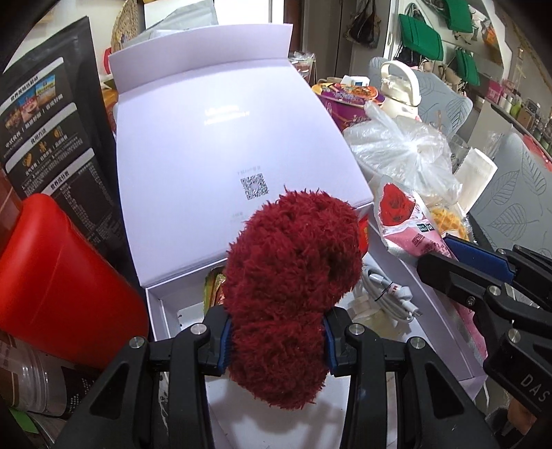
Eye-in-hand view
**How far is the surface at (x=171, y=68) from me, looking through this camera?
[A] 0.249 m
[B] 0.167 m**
[B]

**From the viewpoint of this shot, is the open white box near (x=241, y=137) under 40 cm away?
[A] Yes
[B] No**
[A]

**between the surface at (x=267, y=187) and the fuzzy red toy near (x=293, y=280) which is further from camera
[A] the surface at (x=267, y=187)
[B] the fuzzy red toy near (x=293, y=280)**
[A]

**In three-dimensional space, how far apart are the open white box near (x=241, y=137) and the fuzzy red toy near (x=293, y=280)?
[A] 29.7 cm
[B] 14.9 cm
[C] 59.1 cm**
[B]

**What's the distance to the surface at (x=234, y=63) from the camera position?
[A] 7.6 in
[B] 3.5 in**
[A]

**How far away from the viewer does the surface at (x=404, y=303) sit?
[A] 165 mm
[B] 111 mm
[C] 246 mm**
[A]

